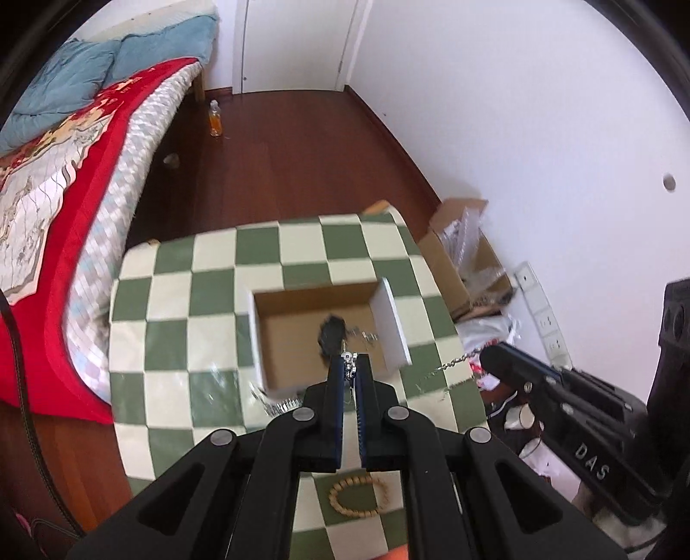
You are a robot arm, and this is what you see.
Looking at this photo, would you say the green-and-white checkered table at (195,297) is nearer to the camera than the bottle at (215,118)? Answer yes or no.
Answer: yes
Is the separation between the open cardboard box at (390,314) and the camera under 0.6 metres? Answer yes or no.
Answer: yes
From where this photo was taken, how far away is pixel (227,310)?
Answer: 356 millimetres
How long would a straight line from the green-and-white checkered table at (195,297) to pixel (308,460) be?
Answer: 358 millimetres
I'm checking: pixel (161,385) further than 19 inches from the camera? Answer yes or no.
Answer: no
